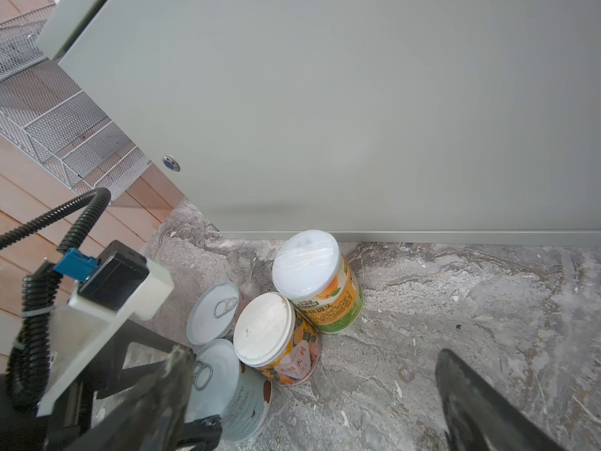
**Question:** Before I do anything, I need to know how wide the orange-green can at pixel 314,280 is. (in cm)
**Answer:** ~6.7 centimeters

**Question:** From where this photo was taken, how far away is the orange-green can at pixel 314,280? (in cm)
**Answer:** ~23.6 centimeters

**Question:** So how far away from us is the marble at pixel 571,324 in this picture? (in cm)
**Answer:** ~20.5 centimeters

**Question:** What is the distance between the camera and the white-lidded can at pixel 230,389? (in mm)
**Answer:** ~231 millimeters

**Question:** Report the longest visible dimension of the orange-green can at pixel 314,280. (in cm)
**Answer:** ~10.9 centimeters

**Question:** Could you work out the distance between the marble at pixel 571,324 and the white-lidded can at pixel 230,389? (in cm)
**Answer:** ~29.1 centimeters

